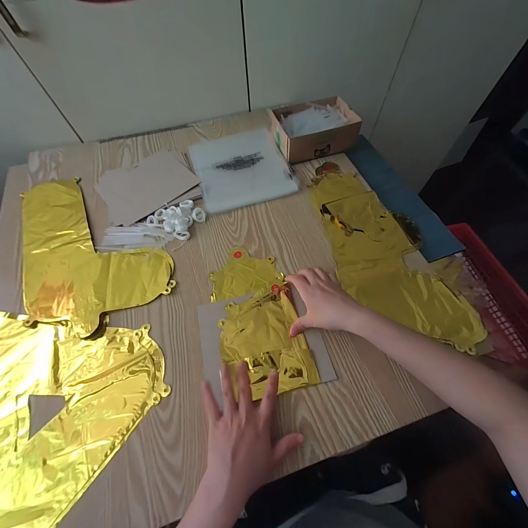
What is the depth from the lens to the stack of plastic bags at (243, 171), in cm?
59.0
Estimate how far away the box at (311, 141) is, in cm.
60.5
